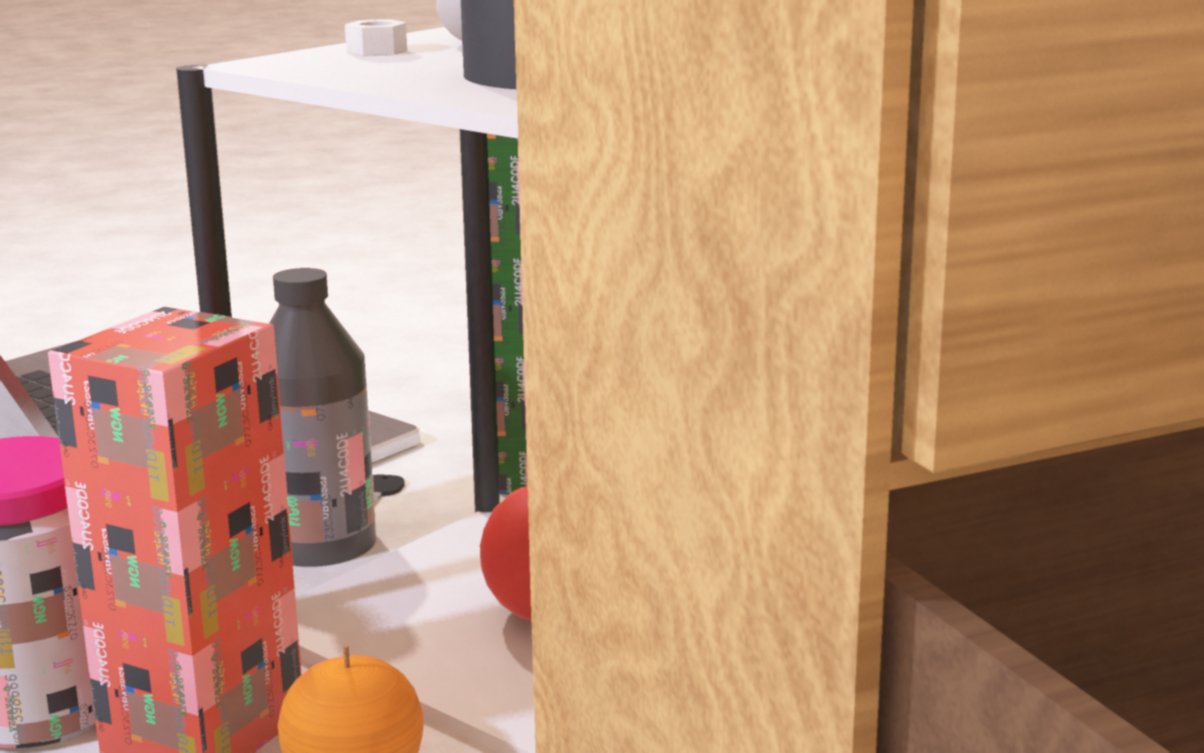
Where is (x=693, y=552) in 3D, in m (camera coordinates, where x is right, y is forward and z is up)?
(0.025, 0.455, -0.048)

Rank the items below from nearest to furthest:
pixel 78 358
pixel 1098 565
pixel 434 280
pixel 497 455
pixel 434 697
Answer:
1. pixel 1098 565
2. pixel 78 358
3. pixel 434 697
4. pixel 497 455
5. pixel 434 280

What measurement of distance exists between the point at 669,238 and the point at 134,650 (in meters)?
0.400

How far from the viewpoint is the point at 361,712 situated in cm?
70.7

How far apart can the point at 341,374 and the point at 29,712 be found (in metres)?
0.251

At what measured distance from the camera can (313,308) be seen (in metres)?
0.923

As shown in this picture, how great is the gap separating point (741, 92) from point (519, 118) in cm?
14.8

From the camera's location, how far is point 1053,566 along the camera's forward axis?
1.602 feet

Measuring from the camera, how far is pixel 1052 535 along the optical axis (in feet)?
1.588

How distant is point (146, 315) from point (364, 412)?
21.7 centimetres

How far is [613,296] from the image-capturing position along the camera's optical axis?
0.480 metres

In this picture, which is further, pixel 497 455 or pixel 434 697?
pixel 497 455

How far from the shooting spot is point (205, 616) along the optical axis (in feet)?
2.366

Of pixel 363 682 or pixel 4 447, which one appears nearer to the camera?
pixel 363 682

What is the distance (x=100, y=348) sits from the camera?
703 millimetres

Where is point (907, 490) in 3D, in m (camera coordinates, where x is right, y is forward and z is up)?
(0.083, 0.457, -0.031)

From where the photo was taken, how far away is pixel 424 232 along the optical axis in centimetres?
165.3
